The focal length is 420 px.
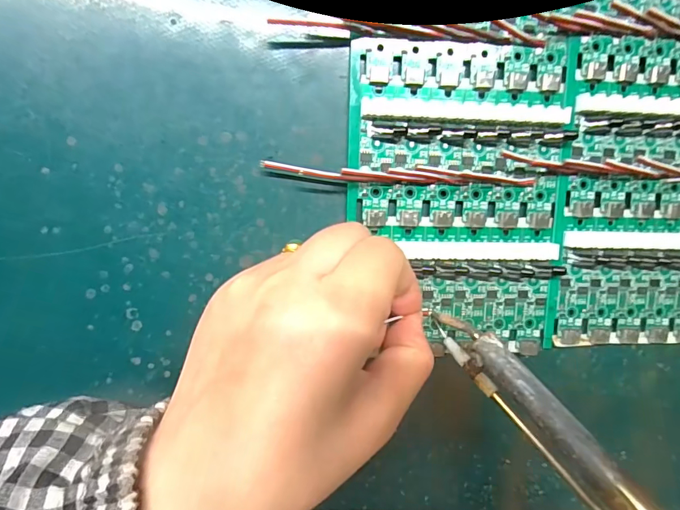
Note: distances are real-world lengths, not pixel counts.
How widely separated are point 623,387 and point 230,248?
0.216 meters

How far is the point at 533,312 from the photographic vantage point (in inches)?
8.23

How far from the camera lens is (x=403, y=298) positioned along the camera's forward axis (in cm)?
17.8

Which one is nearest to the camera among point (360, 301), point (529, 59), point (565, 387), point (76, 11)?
point (360, 301)

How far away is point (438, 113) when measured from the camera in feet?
0.612

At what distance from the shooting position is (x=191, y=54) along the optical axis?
180 millimetres

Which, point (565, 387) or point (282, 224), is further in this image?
point (565, 387)

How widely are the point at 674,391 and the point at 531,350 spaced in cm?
8.9

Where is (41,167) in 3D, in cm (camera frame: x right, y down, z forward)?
(-12.8, -3.8, 17.9)

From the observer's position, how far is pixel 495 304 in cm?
20.7

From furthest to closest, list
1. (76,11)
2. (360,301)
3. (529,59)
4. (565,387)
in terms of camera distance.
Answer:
(565,387)
(529,59)
(76,11)
(360,301)

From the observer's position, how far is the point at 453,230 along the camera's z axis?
0.199 meters

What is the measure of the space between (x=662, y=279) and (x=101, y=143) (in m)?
0.275

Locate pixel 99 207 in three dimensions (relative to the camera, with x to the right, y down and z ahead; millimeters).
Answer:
(-106, -21, 183)

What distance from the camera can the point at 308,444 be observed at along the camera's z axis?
12.7cm

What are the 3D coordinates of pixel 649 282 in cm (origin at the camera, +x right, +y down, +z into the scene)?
(15.7, 1.4, 21.2)

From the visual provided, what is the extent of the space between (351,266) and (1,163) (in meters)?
0.157

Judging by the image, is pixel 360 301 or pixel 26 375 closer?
pixel 360 301

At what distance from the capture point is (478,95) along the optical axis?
0.631 feet

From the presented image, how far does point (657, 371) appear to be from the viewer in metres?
0.221

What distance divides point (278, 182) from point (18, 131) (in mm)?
110

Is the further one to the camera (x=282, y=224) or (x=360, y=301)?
(x=282, y=224)

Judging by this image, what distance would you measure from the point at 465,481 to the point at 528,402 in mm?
84
